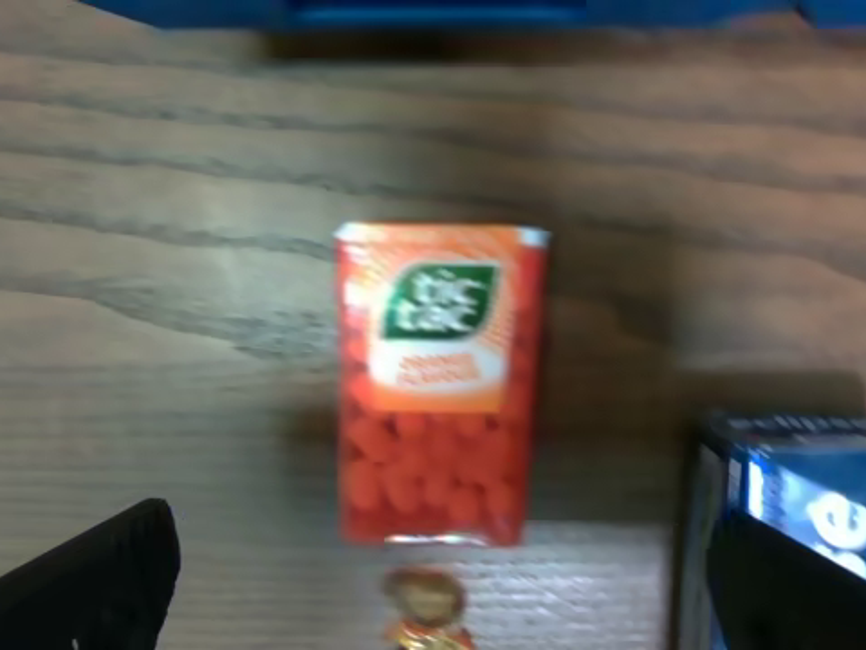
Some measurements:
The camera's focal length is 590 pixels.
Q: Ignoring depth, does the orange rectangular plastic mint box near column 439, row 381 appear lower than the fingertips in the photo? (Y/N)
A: N
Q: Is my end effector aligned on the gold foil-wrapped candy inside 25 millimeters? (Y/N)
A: N
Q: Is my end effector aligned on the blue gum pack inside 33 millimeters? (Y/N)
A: N
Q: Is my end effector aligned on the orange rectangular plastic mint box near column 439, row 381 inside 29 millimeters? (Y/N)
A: Y
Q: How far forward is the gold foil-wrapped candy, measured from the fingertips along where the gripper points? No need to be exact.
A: Approximately 20 millimeters
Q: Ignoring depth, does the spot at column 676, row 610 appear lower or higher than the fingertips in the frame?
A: Lower
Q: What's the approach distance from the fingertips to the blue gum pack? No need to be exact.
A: Approximately 13 millimeters
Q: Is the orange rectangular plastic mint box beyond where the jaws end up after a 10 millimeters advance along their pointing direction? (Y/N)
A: Y
